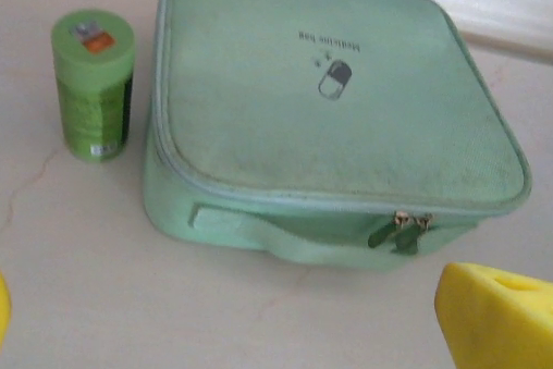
1. If the camera had to face the green canister squarely, which way would it rotate, left or right?
left
2. Of the two sideways gaps around the green canister, is the gap to the left border the smaller one?
yes
